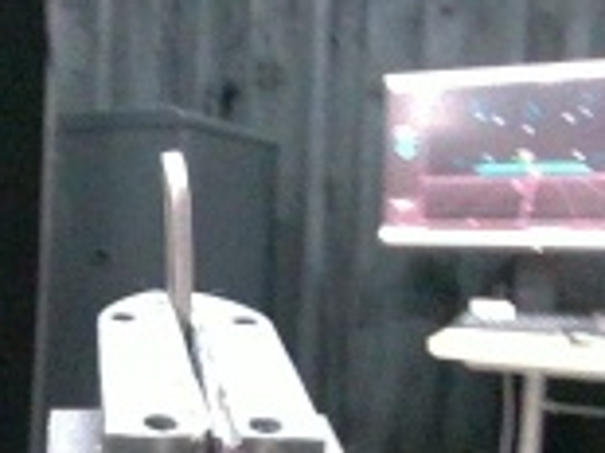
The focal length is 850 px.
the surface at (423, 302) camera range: 2.10 meters.
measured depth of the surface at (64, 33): 2.41 meters.
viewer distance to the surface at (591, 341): 1.52 meters.
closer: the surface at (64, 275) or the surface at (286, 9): The surface at (64, 275).
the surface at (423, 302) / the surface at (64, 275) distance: 0.88 meters.
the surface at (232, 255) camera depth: 1.89 meters.
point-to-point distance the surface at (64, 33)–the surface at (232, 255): 0.97 meters.
